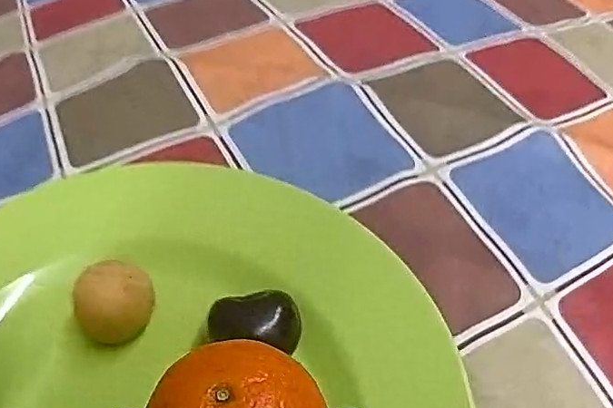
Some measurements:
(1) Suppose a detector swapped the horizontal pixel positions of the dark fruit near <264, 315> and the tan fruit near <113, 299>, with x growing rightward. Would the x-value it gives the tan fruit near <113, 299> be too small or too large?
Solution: too large
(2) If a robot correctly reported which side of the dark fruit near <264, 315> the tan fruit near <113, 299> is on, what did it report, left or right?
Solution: left
